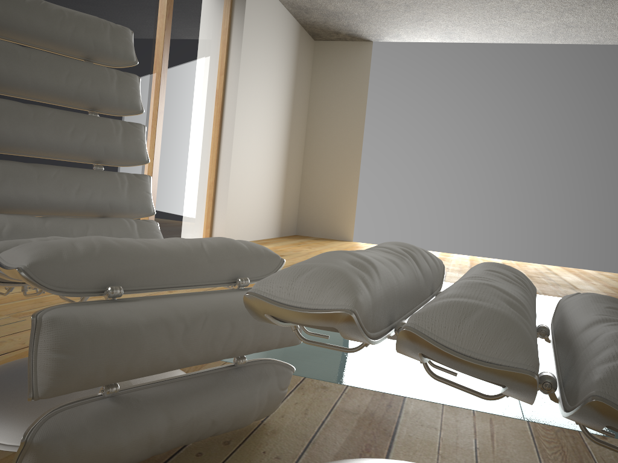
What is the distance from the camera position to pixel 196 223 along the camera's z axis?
14.9 ft

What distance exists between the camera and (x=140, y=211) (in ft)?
4.97

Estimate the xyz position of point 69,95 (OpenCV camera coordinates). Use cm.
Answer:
(-65, -32, 145)

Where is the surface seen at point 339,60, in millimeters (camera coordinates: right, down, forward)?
(377, -1915, 6609)

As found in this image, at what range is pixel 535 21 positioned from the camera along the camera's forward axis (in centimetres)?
530

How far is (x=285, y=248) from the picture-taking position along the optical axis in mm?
5006

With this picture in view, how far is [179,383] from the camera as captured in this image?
3.21ft

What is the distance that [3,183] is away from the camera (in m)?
1.23

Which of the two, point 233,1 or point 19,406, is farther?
point 233,1

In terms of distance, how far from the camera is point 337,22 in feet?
19.4

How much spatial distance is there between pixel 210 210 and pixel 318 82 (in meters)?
2.70

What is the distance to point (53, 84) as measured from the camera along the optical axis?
140 cm

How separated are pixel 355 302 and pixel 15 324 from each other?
62.0 inches

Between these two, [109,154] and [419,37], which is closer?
[109,154]

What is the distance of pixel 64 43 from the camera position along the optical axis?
1485mm

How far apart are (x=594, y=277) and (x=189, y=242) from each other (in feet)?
16.6

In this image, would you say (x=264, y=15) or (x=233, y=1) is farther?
(x=264, y=15)

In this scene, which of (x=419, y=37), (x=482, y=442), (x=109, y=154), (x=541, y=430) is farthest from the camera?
(x=419, y=37)

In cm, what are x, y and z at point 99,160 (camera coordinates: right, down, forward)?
(-58, -15, 150)

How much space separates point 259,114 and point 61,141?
12.9 ft

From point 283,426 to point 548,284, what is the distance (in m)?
3.56

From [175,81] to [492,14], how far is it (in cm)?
320

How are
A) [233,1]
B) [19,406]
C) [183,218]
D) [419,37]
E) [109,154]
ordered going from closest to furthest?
[19,406]
[109,154]
[183,218]
[233,1]
[419,37]
